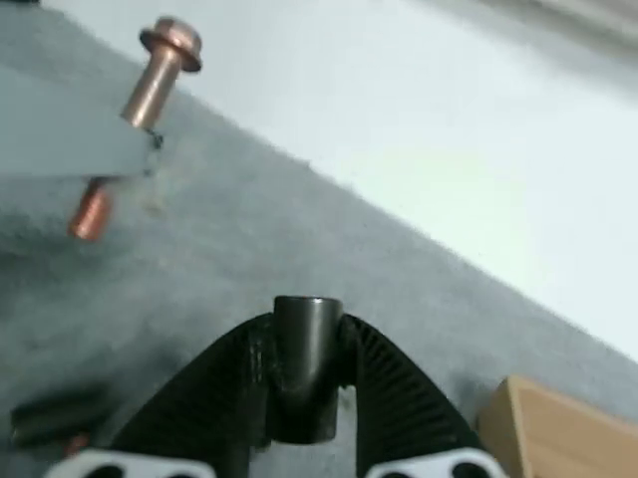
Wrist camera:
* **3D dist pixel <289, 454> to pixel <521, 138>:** 34 cm
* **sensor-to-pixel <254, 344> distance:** 11 cm
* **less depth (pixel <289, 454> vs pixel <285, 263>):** pixel <289, 454>
